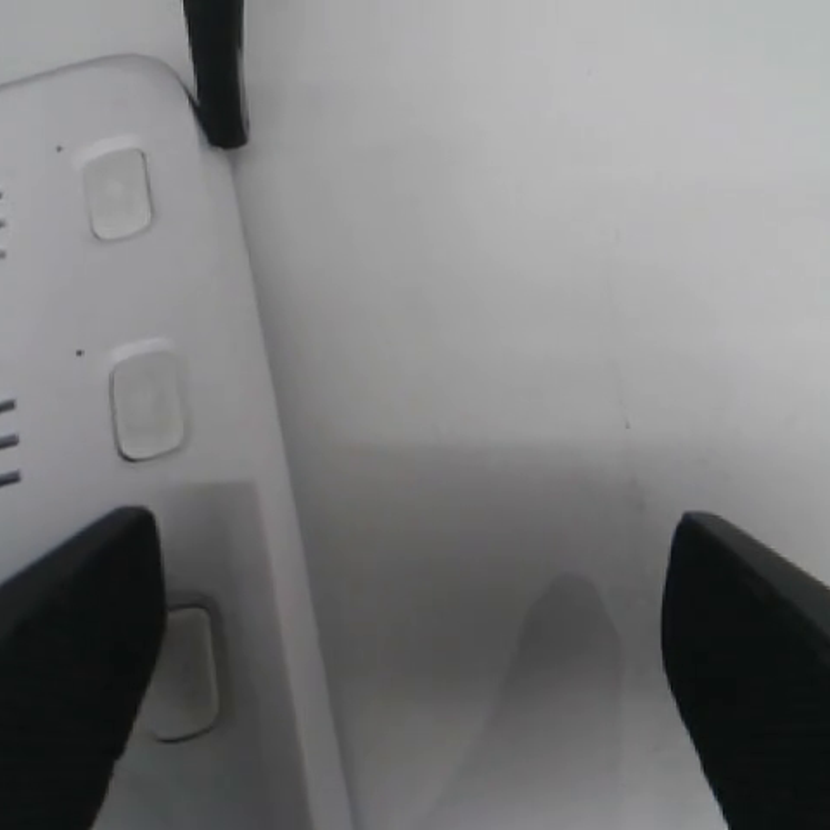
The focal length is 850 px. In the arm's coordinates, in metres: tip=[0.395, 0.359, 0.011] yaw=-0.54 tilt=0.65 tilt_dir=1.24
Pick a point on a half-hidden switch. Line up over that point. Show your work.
Half-hidden switch: at (192, 671)
Spot straight below the gripper: (433, 615)
Error right in the picture ≈ -0.032 m
Error up in the picture ≈ -0.009 m
Picture right, in the arm's axes = (cos(yaw), sin(yaw)) = (cos(-0.54), sin(-0.54)) = (0.858, -0.514)
Picture up, in the arm's axes = (-sin(yaw), cos(yaw)) = (0.514, 0.858)
Move = error right * picture right + error up * picture up = -0.032 * (0.858, -0.514) + (-0.009) * (0.514, 0.858) = (-0.032, 0.009) m
New position = tip + move = (0.395, 0.359) + (-0.032, 0.009) = (0.363, 0.368) m
Length of the move = sqrt((-0.032)^2 + 0.009^2) = 0.033 m
Lined up before the move (within 0.02 m)? 0.033 >= 0.02, so no
